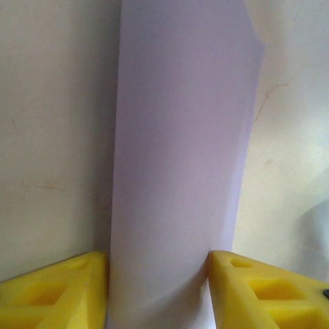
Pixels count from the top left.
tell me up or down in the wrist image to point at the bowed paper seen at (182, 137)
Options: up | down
up
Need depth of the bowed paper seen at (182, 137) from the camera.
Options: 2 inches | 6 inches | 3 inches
3 inches
